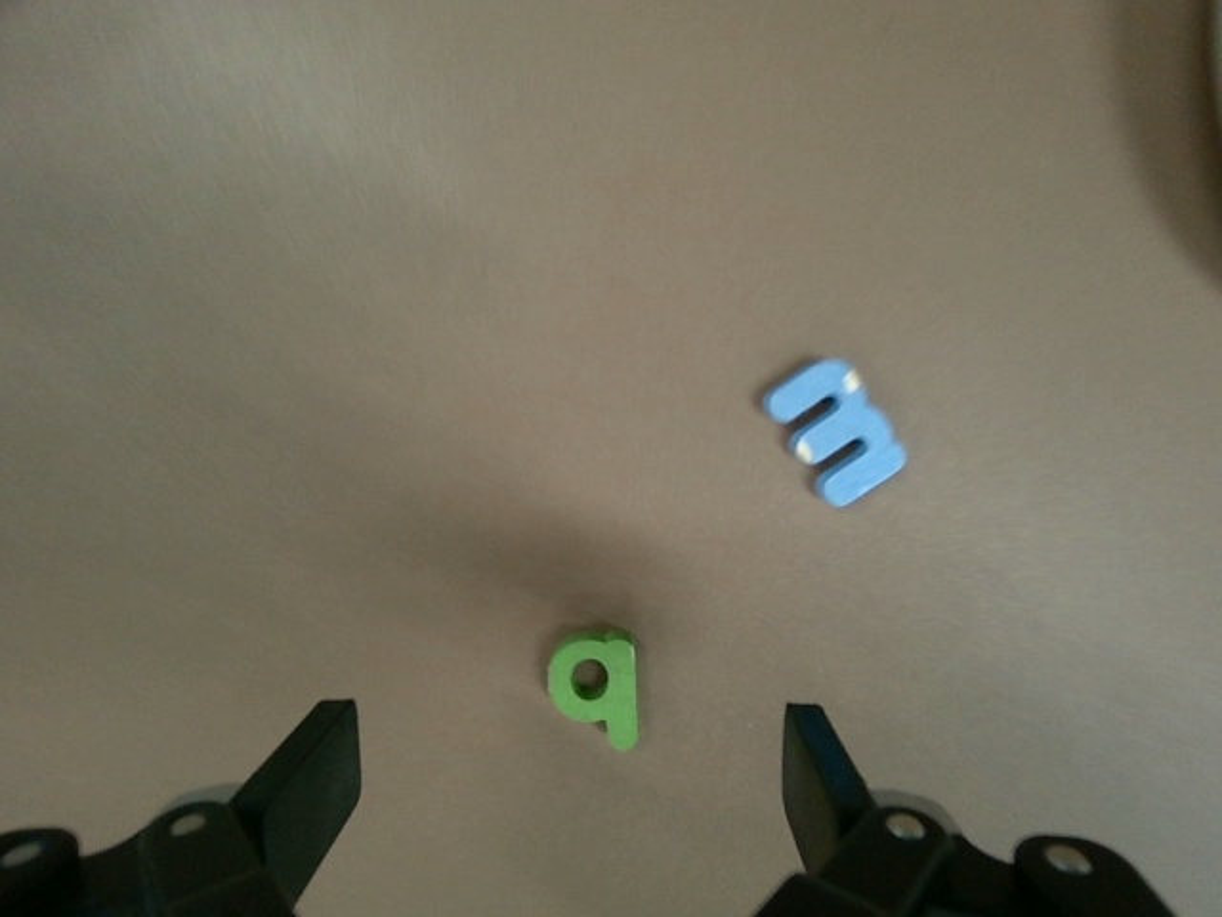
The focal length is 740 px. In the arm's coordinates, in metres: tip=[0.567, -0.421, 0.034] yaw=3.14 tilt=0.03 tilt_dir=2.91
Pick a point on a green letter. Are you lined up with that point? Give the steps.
Green letter: pixel (608, 705)
Spot straight below the gripper: (575, 684)
Error right in the picture ≈ 0.008 m
Error up in the picture ≈ -0.007 m
Picture right, in the arm's axes = (cos(yaw), sin(yaw)) = (cos(3.14), sin(3.14)) = (-1.000, 0.002)
Picture up, in the arm's axes = (-sin(yaw), cos(yaw)) = (-0.002, -1.000)
Move = error right · picture right + error up · picture up = 0.008 · (-1.000, 0.002) + (-0.007) · (-0.002, -1.000) = (-0.008, 0.007) m
Target = tip + move = (0.567, -0.421) + (-0.008, 0.007) = (0.559, -0.414) m
Distance to move = √((-0.008)² + 0.007²) = 0.011 m
Lined up (within 0.02 m)? 0.011 < 0.02, so yes
